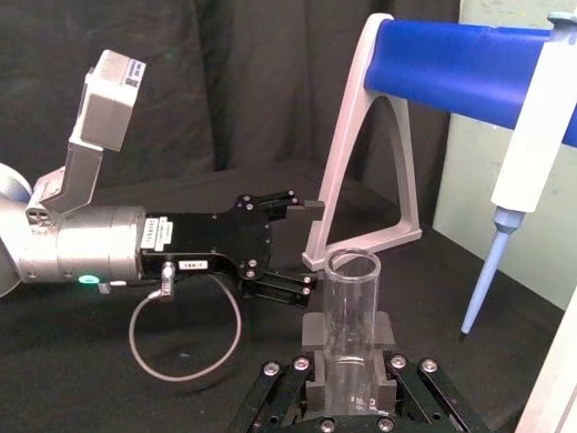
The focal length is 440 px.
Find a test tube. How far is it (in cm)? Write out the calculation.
Position in the image: (351, 268)
Edge pixels: (325, 331), (373, 332)
Size in pixels = √((373 − 325)² + (332 − 331)²) = 48 px
Actual size ≈ 1.5 cm
Distance = focal length × actual size / size in pixels = 440 × 1.5 / 48 = 13.8 cm
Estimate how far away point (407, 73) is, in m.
0.402
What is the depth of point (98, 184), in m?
0.723
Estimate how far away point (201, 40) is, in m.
0.709
